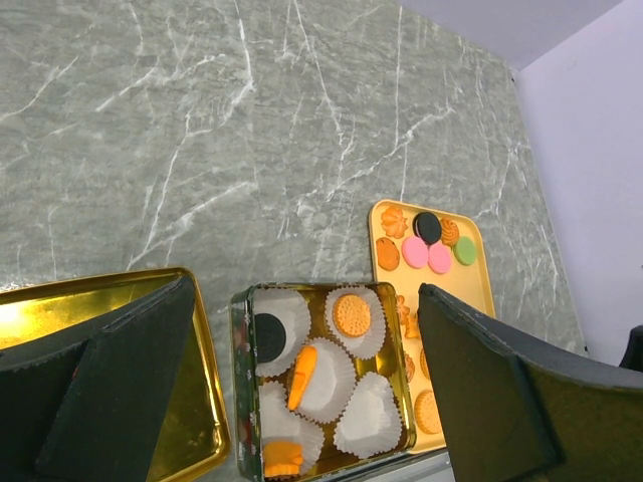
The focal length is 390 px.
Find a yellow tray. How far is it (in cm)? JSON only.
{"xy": [193, 446], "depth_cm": 33.1}
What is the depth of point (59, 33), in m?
0.37
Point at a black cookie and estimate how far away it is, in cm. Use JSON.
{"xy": [268, 328], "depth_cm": 38.0}
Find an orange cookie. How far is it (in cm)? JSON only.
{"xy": [387, 251], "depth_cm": 50.6}
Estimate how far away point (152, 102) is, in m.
0.40
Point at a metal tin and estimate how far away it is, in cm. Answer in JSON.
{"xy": [334, 462], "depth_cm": 36.1}
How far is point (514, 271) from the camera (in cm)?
66.2
